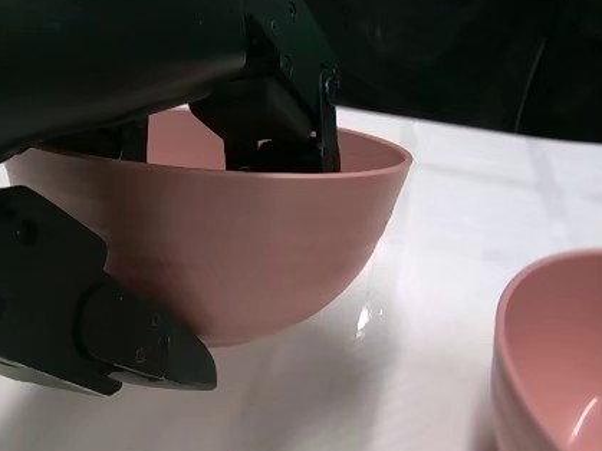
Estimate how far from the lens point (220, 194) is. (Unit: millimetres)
114 mm

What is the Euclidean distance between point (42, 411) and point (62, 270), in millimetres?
118 mm

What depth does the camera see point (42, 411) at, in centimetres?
18.6 cm

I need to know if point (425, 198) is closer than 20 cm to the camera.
No

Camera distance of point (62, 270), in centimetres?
9.3 cm

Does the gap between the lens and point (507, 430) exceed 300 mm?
No

